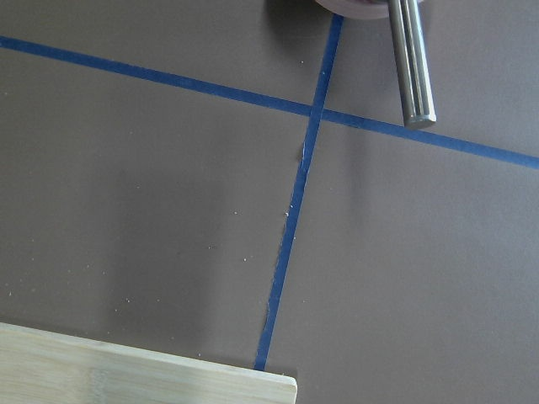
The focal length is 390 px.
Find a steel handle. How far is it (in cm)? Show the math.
Location: (408, 42)
Edge pixels: (396, 65), (426, 61)
Size in the image = √((426 − 396)² + (65 − 61)²) = 30 px
True size ≈ 1.8 cm
Distance from the camera = focal length × true size / size in the image = 390 × 1.8 / 30 = 23.4 cm
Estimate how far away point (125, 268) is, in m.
0.349
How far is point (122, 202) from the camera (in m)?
0.348
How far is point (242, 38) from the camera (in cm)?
34.8
